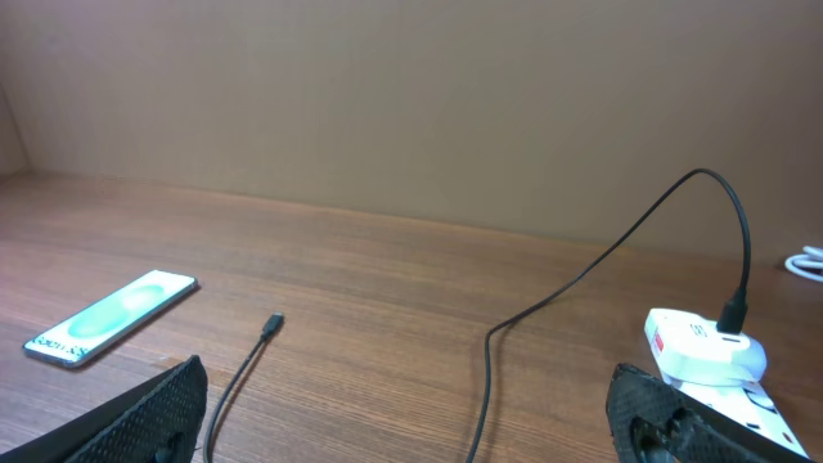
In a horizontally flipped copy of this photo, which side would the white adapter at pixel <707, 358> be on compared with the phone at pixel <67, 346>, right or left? Left.
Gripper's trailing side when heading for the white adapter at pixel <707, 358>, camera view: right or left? Left.
